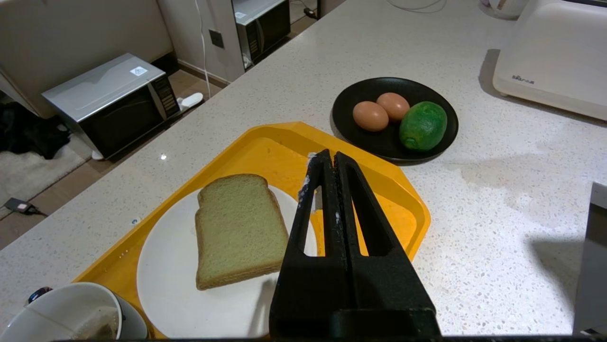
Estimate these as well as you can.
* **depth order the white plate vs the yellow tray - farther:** The yellow tray
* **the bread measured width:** 10.3 cm
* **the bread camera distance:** 37.2 cm
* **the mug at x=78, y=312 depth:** 28.4 cm
